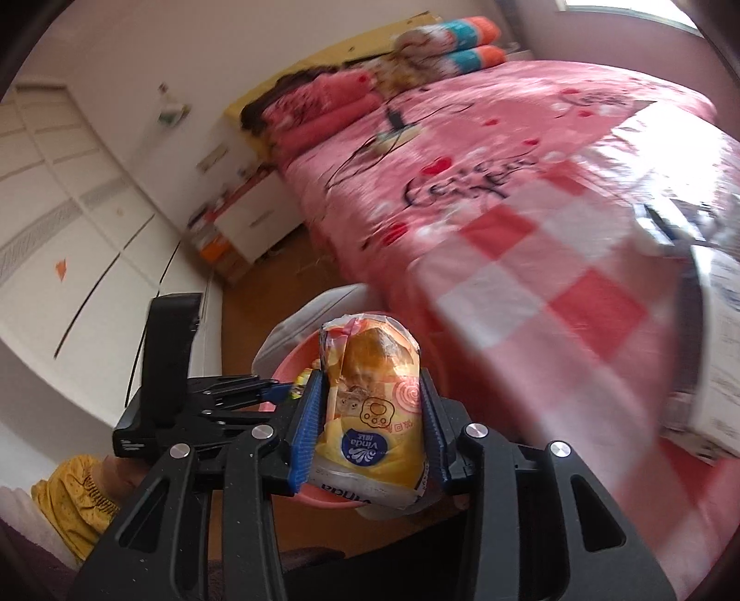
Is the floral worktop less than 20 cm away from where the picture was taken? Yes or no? I can't tell, because I don't see any floral worktop.
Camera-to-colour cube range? There isn't a colour cube in this view.
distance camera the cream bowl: I can't answer that: there isn't a cream bowl in the photo.
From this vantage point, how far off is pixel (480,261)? From the viewpoint of this photo, pixel (480,261) is 20.6 cm away.
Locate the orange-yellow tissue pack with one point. (370,407)
